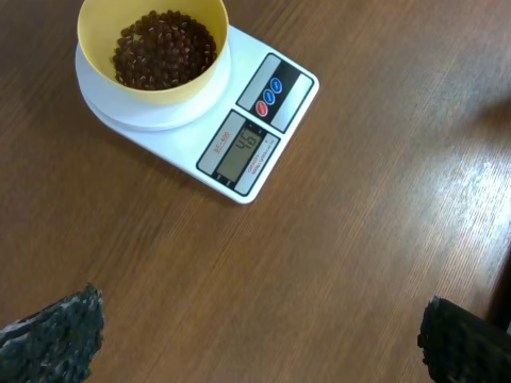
(1) Lateral offset, tool tip to the white scale seen at [245, 149]? Answer in millimeters.
Solution: 21 mm left
(2) up or down in the picture so the gripper points at the pale yellow bowl seen at [153, 48]
Solution: up
(3) Question for the scene: gripper goes 500 mm ahead in its facing direction — is the white scale seen at [245, 149] still beyond it? Answer yes or no.
Solution: no
